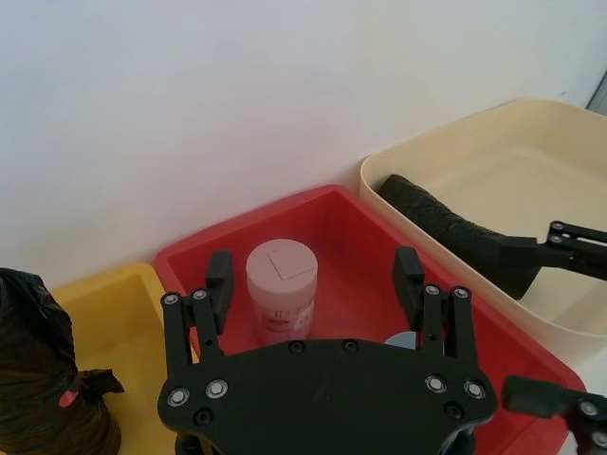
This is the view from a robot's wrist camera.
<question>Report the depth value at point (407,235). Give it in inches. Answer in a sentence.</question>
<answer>Point (407,235) has a depth from the camera of 12.2 in.</answer>
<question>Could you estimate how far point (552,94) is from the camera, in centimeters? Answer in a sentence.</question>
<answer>Relative to the camera, point (552,94) sits at a depth of 60.3 cm.</answer>
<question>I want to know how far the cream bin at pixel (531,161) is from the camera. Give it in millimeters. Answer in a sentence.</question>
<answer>The cream bin at pixel (531,161) appears at a camera distance of 547 mm.</answer>
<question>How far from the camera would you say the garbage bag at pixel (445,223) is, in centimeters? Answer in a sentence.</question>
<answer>The garbage bag at pixel (445,223) appears at a camera distance of 34.9 cm.</answer>
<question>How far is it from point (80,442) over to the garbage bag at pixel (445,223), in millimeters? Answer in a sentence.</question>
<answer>The distance from point (80,442) to the garbage bag at pixel (445,223) is 317 mm.</answer>
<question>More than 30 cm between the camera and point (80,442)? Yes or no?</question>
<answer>No</answer>
